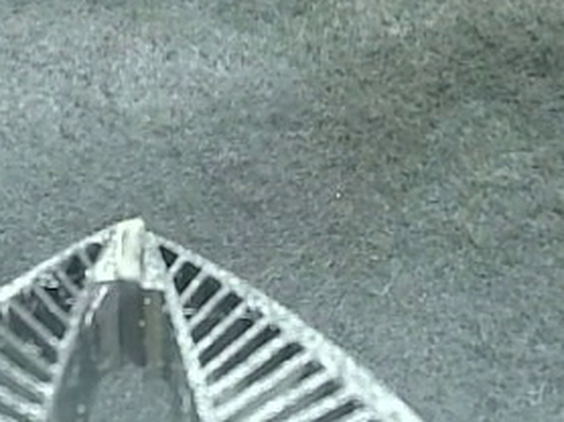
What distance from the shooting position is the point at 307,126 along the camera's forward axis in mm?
203

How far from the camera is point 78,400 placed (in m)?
0.11

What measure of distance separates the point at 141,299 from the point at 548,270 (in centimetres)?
10.0

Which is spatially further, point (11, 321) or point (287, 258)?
point (287, 258)

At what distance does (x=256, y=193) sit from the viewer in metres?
0.20

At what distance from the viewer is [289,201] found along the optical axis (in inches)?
7.70

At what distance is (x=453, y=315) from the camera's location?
0.613 ft

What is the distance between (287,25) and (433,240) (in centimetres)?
6.2

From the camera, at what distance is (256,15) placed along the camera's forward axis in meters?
0.22

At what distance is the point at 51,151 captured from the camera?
7.86 inches

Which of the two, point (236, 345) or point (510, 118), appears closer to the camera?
point (236, 345)

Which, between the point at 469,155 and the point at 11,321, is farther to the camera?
the point at 469,155

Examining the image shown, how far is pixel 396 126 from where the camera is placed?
0.20 m

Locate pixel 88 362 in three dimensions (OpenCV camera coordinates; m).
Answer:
(-0.024, 0.019, 0.115)

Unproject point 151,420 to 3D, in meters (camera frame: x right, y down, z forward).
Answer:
(-0.025, 0.039, 0.176)

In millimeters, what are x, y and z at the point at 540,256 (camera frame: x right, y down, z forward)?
(52, 9, 192)

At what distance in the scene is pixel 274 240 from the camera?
19.2cm

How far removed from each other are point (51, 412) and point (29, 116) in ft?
0.38

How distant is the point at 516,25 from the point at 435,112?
0.03 metres

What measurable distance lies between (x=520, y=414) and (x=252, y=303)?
0.08 m
